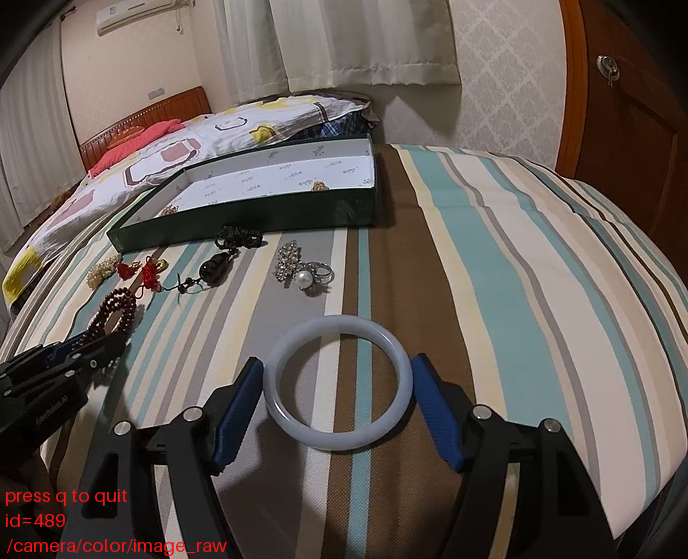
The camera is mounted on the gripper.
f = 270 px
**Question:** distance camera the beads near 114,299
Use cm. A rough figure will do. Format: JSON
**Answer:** {"answer_cm": 16}

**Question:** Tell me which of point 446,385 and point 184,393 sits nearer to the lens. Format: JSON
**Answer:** {"answer": "point 446,385"}

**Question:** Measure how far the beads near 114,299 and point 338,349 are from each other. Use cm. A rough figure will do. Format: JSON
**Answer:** {"answer_cm": 19}

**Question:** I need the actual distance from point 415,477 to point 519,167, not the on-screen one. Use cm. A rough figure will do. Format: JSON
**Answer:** {"answer_cm": 45}

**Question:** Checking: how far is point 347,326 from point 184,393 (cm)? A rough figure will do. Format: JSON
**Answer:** {"answer_cm": 10}

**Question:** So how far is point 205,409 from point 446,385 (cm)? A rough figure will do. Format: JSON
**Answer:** {"answer_cm": 9}

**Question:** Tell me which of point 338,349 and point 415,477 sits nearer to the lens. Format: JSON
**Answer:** {"answer": "point 415,477"}

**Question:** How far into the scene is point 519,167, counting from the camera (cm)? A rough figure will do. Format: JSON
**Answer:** {"answer_cm": 31}

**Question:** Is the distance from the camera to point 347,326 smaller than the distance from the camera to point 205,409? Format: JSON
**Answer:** {"answer": false}

